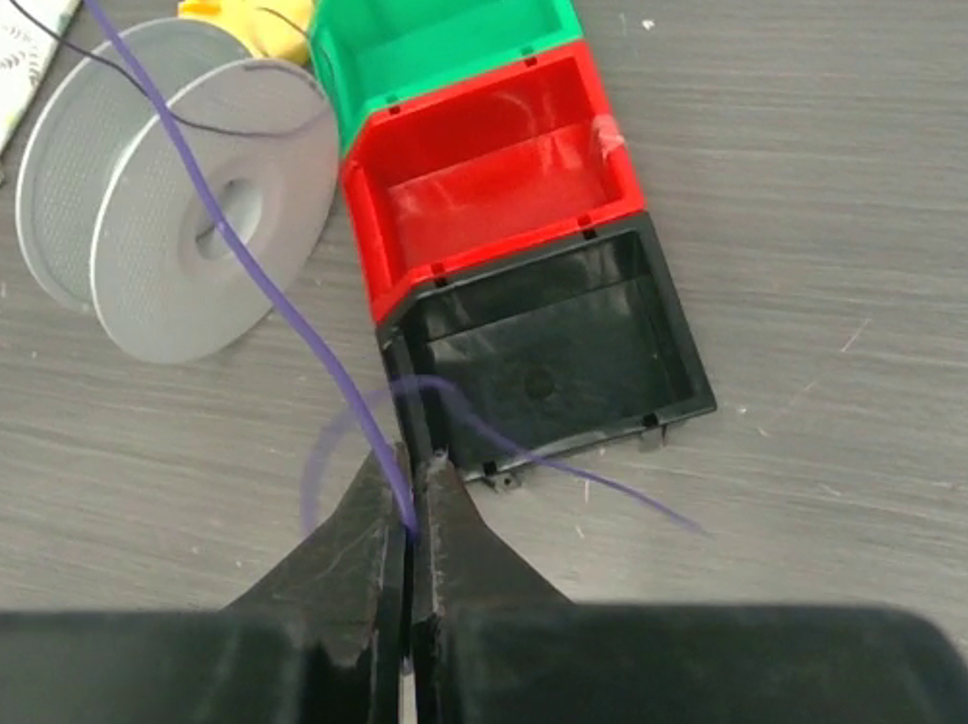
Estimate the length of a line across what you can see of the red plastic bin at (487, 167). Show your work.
Physical size ≈ 18.2 cm
Edges: (353, 226), (614, 129)
Size in the image = √((614 - 353)² + (226 - 129)²) = 278 px
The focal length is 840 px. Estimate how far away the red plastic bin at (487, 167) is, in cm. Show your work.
Distance from the camera = focal length × physical size / size in the image = 840 × 18.2 / 278 = 55.0 cm
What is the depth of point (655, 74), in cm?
57.6
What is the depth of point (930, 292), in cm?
49.7
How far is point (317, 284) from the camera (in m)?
0.598
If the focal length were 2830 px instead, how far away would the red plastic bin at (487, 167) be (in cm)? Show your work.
Distance from the camera = focal length × physical size / size in the image = 2830 × 18.2 / 278 = 185.3 cm
